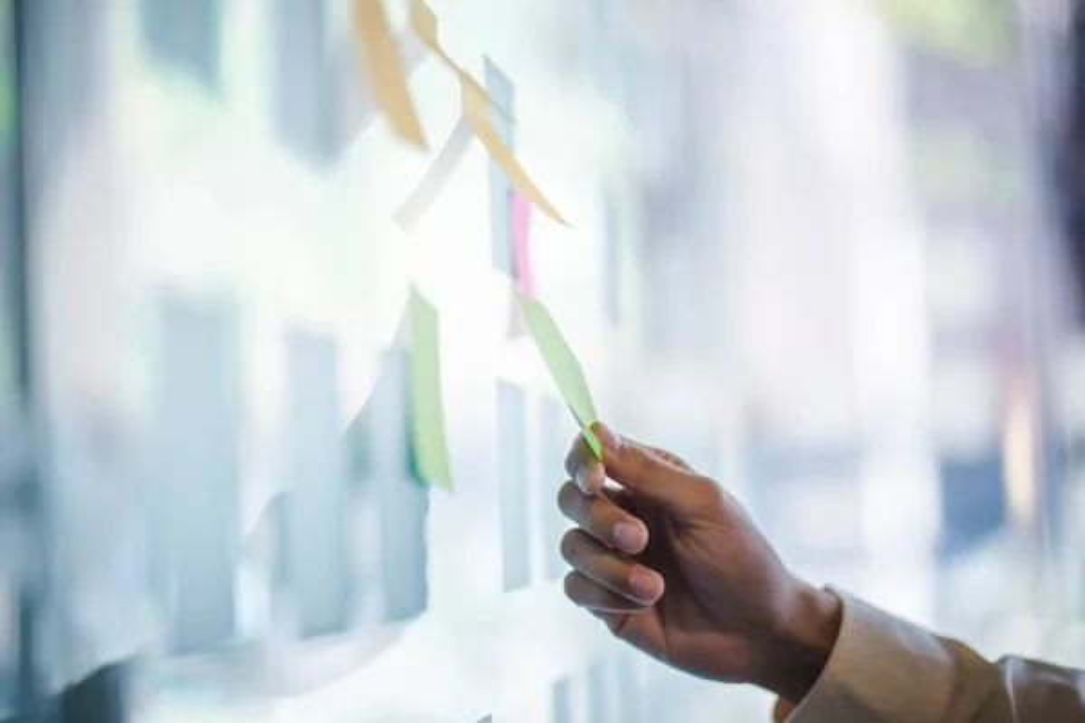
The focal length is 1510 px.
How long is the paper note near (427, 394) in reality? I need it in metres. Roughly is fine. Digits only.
0.08
